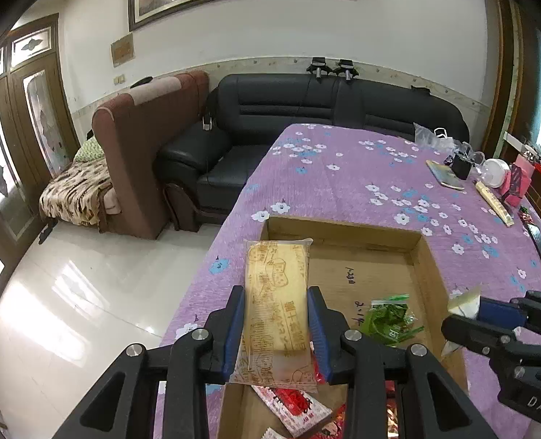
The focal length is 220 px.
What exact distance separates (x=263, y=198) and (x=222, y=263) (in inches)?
5.02

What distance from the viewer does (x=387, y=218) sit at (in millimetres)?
311

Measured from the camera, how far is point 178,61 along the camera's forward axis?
1396 millimetres

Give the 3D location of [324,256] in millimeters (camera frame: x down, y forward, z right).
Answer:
(44, 257, 64)

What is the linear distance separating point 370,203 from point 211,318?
0.318 meters

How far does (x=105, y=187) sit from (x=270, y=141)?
1109 mm

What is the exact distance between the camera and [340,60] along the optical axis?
3.830ft

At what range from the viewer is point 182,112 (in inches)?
48.89

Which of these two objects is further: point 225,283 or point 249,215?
point 249,215

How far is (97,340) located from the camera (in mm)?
809

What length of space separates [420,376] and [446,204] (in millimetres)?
426

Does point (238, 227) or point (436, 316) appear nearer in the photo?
point (436, 316)

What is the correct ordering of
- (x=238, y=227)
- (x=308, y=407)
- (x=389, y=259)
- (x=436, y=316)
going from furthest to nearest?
1. (x=238, y=227)
2. (x=389, y=259)
3. (x=436, y=316)
4. (x=308, y=407)

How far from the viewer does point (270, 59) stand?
51.84 inches

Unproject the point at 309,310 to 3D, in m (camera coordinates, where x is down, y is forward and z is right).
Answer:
(0.045, 0.104, 0.020)

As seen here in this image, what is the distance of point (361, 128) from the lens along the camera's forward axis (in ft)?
4.052

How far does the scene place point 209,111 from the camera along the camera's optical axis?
1391mm

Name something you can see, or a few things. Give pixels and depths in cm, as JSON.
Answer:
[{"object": "yellow biscuit packet", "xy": [276, 303], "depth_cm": 11.3}]
